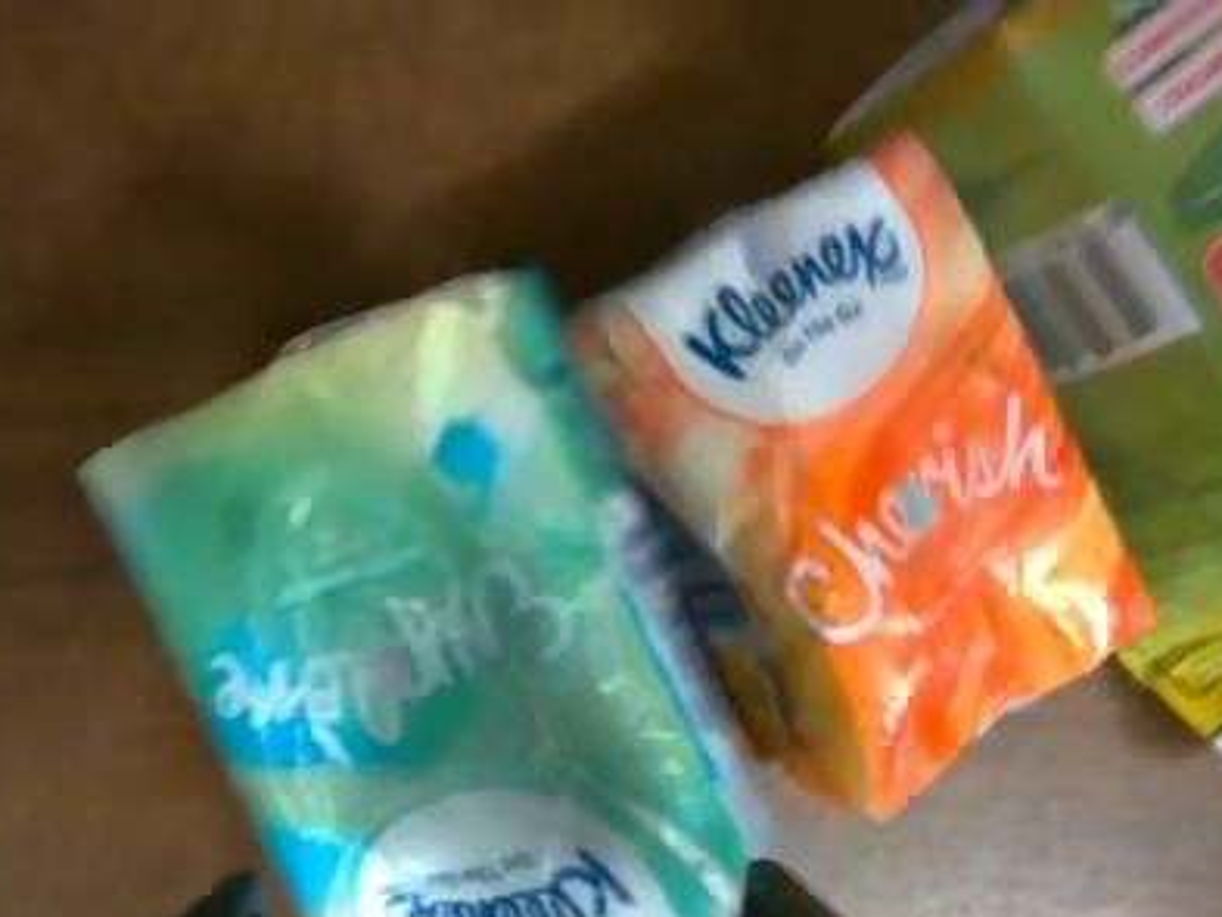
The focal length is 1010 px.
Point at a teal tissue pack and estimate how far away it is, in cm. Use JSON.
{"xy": [421, 666], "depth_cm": 11.5}
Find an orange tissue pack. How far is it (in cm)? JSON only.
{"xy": [884, 502], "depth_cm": 12.4}
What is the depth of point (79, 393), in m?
0.136
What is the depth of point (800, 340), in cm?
12.2
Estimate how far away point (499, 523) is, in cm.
11.6
